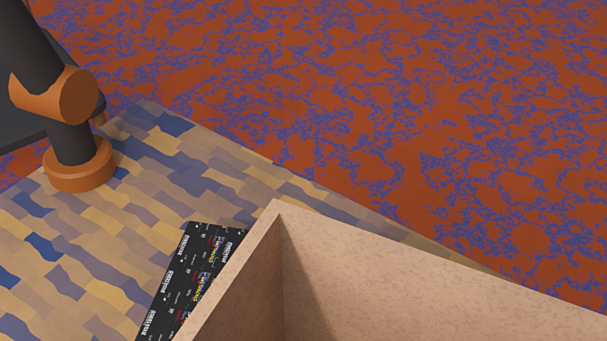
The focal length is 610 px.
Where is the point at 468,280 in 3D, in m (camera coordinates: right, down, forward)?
(0.122, 0.081, 0.448)

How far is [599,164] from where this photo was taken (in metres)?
1.83

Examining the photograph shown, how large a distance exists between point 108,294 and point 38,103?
24.1 cm

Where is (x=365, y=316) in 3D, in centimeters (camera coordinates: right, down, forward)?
(5.5, 13.0, 53.9)

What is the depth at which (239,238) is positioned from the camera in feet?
2.24

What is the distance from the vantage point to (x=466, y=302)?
1.520 feet

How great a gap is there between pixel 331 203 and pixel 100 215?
30.1cm

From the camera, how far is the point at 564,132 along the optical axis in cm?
193.8

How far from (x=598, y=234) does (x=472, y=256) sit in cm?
36.0

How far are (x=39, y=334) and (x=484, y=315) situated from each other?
476 millimetres

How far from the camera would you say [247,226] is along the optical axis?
77.4cm

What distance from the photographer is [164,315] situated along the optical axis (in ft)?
2.00

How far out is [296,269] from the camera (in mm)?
539

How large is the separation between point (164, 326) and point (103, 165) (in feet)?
0.97

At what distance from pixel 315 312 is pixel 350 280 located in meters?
0.08

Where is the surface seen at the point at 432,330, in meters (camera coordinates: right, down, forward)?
(0.107, 0.134, 0.507)

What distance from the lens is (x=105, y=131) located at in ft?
2.98

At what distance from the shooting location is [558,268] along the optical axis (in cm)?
155.2
